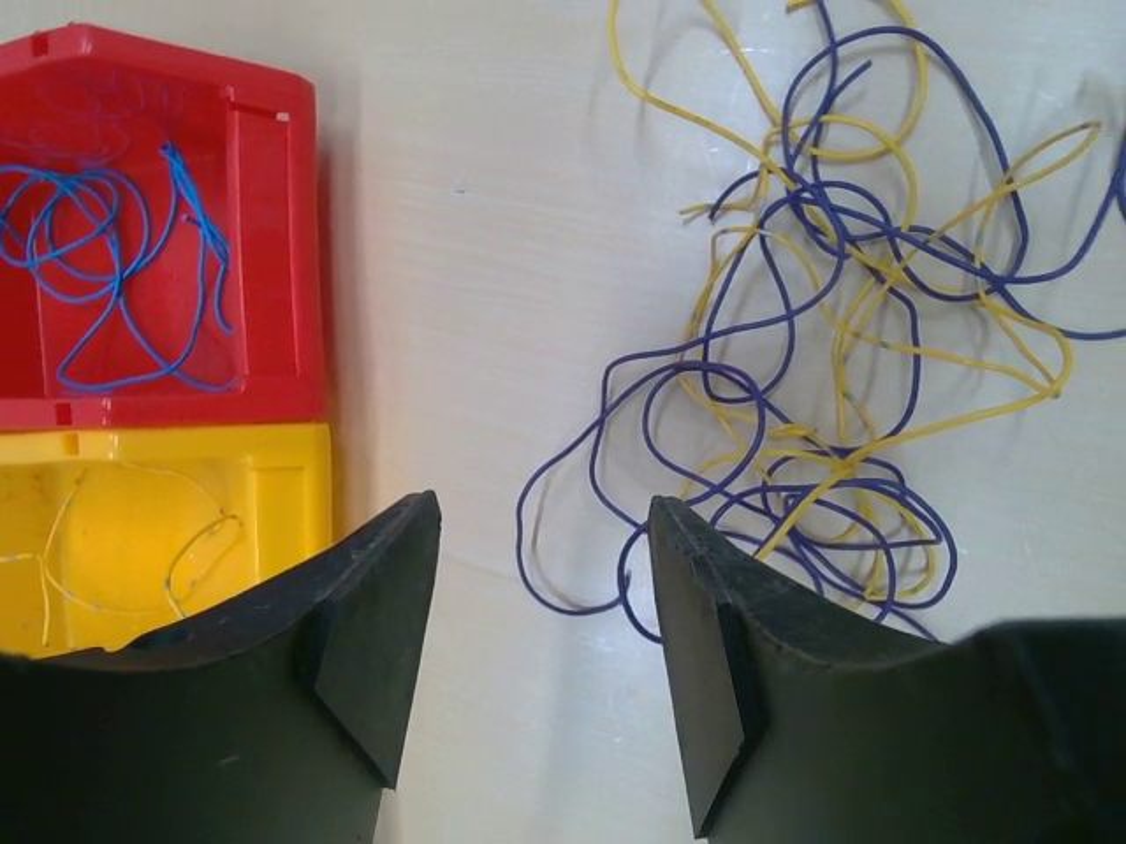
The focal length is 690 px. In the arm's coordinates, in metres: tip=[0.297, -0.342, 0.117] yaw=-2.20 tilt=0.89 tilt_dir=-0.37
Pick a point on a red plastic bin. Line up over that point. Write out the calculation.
Red plastic bin: pixel (95, 97)
Spot straight below the gripper: (637, 467)
Gap right in the image: about -0.166 m
Gap up in the image: about 0.126 m
Image right, in the arm's axes = (cos(yaw), sin(yaw)) = (cos(-2.20), sin(-2.20)) = (-0.589, -0.808)
Image up, in the arm's axes = (-sin(yaw), cos(yaw)) = (0.808, -0.589)
Move = gap right * image right + gap up * image up = -0.166 * (-0.589, -0.808) + 0.126 * (0.808, -0.589) = (0.200, 0.060) m
Target = tip + move = (0.297, -0.342) + (0.200, 0.060) = (0.497, -0.282) m
Length of the move = sqrt(0.200^2 + 0.060^2) = 0.209 m
Lined up before moving (within 0.02 m)? 0.209 >= 0.02, so no
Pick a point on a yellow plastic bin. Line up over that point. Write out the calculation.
Yellow plastic bin: pixel (131, 528)
Spot straight below the gripper: (637, 467)
Gap right in the image: about -0.229 m
Gap up in the image: about -0.031 m
Image right, in the arm's axes = (cos(yaw), sin(yaw)) = (cos(-2.20), sin(-2.20)) = (-0.589, -0.808)
Image up, in the arm's axes = (-sin(yaw), cos(yaw)) = (0.808, -0.589)
Move = gap right * image right + gap up * image up = -0.229 * (-0.589, -0.808) + (-0.031) * (0.808, -0.589) = (0.110, 0.203) m
Target = tip + move = (0.297, -0.342) + (0.110, 0.203) = (0.407, -0.139) m
Length of the move = sqrt(0.110^2 + 0.203^2) = 0.231 m
Lined up before moving (within 0.02 m)? 0.231 >= 0.02, so no
